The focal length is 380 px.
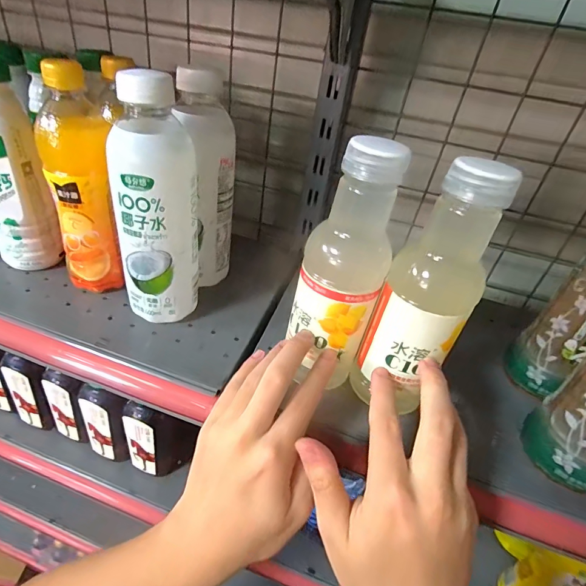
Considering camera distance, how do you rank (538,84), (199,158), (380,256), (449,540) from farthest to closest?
(538,84)
(199,158)
(380,256)
(449,540)

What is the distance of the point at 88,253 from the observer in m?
0.364

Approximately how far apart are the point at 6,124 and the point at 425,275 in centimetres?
38.1

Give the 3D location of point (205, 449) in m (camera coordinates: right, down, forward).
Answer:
(-0.064, 0.112, 0.266)

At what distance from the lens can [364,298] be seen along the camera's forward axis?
279mm

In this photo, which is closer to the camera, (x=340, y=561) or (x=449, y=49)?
(x=340, y=561)

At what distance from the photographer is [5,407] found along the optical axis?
1.782ft

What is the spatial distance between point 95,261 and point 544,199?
53.5 cm

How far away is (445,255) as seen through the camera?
26.6 cm

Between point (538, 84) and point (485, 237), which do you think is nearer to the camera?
point (485, 237)

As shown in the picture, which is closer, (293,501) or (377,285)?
(293,501)

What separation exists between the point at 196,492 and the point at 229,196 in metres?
0.266

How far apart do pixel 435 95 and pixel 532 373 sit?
34.9 cm

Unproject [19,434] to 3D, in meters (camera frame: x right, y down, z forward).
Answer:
(-0.419, 0.216, 0.543)

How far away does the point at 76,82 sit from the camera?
0.996 ft

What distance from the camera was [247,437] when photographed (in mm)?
247

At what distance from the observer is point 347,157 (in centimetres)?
25.0

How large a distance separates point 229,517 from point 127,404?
0.275 m

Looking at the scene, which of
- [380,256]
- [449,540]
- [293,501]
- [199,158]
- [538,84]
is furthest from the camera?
[538,84]

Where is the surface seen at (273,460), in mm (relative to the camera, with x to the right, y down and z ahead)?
(-13, 108, 241)

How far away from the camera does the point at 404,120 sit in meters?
0.513

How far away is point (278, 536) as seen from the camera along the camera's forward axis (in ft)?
0.806

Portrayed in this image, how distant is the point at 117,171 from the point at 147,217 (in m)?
0.040
